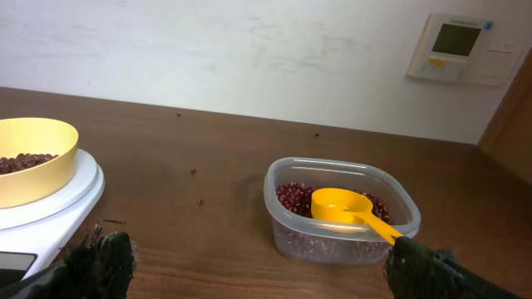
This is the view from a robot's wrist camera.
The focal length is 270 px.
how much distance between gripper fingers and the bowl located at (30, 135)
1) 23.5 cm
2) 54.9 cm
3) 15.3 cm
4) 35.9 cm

4) 35.9 cm

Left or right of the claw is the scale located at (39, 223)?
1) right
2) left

2) left

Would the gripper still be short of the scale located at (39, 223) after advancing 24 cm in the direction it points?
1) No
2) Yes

1) No

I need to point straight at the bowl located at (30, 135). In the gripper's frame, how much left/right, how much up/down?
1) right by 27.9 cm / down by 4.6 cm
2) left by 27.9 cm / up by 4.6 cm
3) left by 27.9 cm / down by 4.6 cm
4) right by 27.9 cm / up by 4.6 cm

3) left by 27.9 cm / down by 4.6 cm

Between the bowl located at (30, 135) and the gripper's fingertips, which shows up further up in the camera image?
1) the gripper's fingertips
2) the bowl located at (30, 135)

2) the bowl located at (30, 135)

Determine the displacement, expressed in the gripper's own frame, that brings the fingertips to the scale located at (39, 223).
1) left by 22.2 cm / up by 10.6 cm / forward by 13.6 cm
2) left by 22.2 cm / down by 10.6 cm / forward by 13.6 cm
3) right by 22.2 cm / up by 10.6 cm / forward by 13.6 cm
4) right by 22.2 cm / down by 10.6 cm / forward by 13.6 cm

2) left by 22.2 cm / down by 10.6 cm / forward by 13.6 cm

